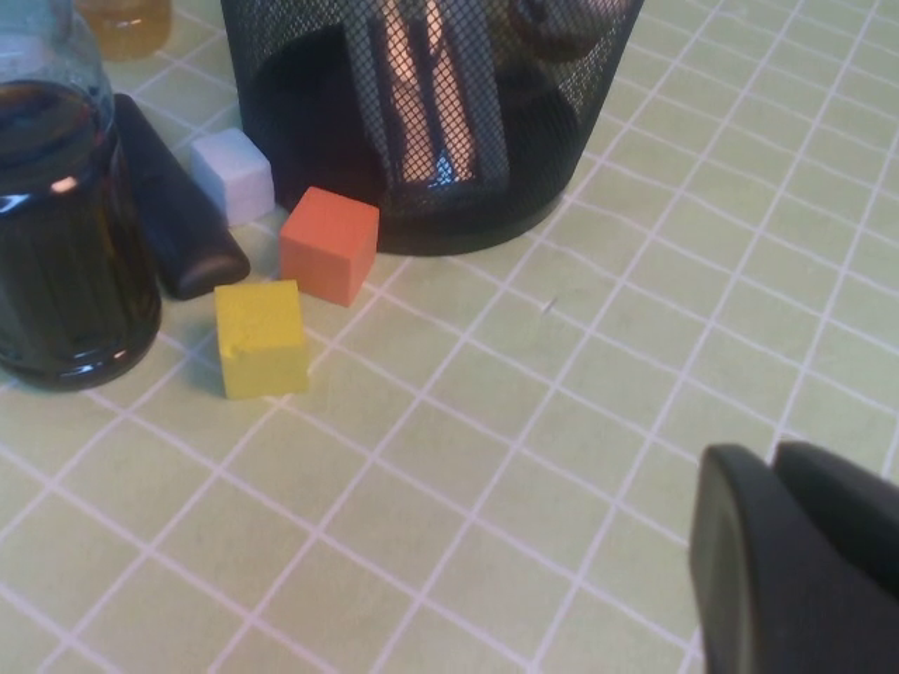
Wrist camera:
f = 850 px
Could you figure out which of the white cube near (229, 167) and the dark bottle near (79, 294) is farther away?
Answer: white cube
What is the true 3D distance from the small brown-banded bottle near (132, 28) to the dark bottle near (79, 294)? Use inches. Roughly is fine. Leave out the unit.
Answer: 9
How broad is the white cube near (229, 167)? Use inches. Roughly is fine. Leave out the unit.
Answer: 2
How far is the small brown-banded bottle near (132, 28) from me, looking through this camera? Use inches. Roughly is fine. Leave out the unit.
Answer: 20
